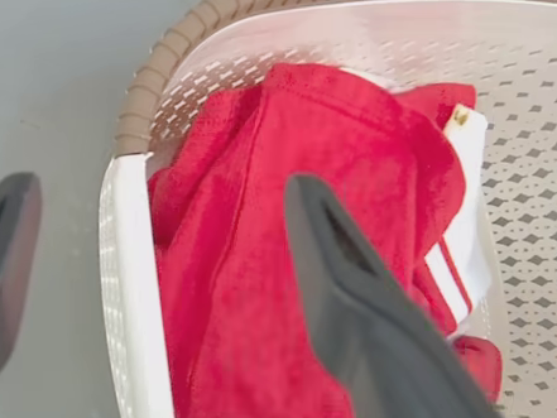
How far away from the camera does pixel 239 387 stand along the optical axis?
9.32 inches

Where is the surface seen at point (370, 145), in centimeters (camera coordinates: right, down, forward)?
(3.6, -2.6, 26.1)

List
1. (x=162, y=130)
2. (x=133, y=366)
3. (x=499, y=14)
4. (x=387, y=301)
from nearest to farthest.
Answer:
(x=387, y=301)
(x=133, y=366)
(x=162, y=130)
(x=499, y=14)

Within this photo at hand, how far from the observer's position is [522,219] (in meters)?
0.369

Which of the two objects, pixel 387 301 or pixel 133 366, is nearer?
pixel 387 301

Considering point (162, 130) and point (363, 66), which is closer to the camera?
point (162, 130)

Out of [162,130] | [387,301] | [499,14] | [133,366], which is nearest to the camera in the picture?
[387,301]

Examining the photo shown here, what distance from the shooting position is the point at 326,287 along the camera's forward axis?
8.7cm

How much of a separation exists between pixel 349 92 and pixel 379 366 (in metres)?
0.190

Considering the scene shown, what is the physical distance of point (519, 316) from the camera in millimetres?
376

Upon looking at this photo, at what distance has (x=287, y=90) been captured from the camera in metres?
0.241

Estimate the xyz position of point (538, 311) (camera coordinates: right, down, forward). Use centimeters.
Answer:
(13.5, 5.3, 37.0)

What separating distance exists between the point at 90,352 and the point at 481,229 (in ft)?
0.752

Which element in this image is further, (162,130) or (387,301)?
(162,130)

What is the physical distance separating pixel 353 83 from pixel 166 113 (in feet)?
0.265

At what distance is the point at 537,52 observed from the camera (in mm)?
307

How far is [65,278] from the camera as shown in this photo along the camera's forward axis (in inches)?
11.38

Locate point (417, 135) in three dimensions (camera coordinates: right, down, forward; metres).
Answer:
(0.056, -0.031, 0.272)

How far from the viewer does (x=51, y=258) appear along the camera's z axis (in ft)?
0.940

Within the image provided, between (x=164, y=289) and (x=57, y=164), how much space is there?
10.3 cm

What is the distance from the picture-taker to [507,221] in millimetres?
374

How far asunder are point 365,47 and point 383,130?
35 mm

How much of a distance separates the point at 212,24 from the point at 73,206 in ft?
0.477
